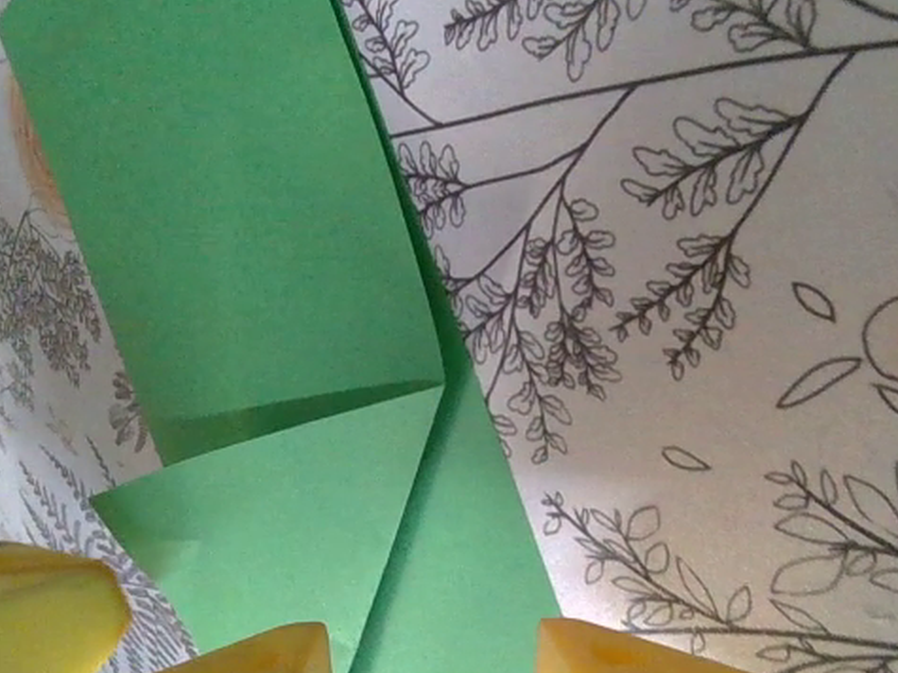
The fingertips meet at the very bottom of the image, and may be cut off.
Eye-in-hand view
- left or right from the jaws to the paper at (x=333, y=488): Left
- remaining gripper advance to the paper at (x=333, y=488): 3.8 centimeters
